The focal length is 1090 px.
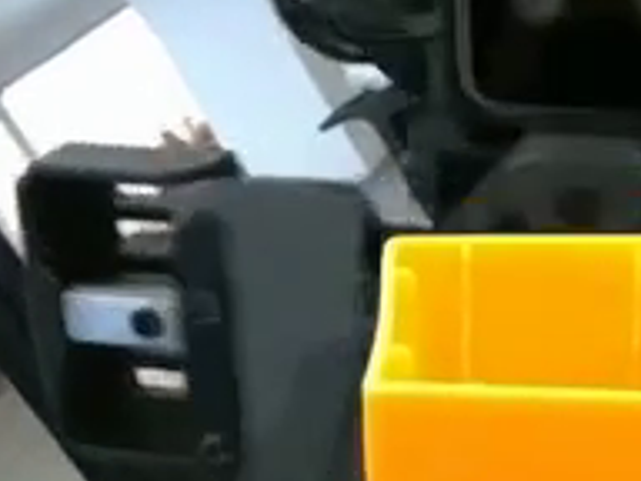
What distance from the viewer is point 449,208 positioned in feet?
0.606

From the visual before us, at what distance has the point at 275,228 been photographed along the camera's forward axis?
0.520 feet

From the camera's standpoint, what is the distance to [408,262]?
0.098 metres

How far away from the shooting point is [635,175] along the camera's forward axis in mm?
169

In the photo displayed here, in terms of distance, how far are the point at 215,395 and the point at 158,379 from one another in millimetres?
38

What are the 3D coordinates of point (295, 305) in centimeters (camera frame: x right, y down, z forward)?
(-0.3, 0.9, 15.1)

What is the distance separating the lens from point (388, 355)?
83mm

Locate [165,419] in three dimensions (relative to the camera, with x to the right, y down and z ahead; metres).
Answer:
(-0.028, 0.033, 0.198)

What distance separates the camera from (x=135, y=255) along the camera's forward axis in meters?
0.195

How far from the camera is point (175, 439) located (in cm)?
19.5

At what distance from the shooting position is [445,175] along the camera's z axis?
0.602 ft

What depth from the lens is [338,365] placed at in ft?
0.460

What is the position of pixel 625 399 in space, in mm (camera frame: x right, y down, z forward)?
(20, 11, 70)
